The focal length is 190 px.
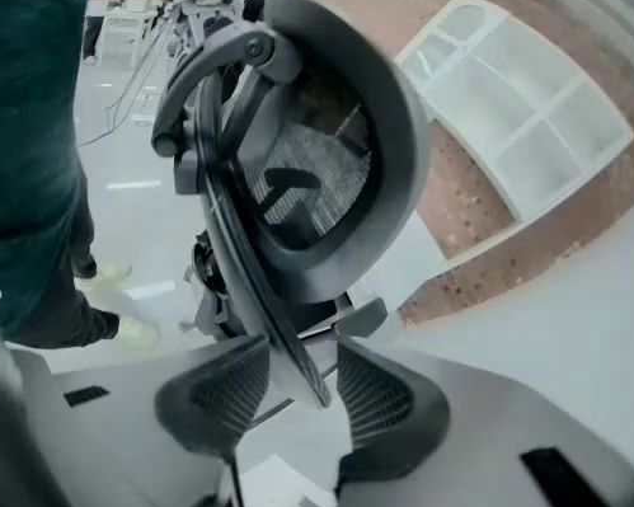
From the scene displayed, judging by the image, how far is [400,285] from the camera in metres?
0.73

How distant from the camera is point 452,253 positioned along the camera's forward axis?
997 millimetres

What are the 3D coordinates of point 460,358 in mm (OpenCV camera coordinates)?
(563, 414, 603)

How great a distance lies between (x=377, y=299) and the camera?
648mm

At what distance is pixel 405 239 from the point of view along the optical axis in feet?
2.98

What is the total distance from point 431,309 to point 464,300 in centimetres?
22.7

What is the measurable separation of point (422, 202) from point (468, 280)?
0.54 m

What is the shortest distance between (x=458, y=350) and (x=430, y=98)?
112.7cm

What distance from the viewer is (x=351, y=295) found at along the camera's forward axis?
732mm

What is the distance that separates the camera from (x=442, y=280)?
3.542ft

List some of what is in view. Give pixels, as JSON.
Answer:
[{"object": "backrest", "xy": [318, 151]}]

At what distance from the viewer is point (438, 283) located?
1100 millimetres

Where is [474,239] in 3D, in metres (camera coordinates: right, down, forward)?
(0.875, -0.070, 0.897)

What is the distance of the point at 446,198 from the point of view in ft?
3.17
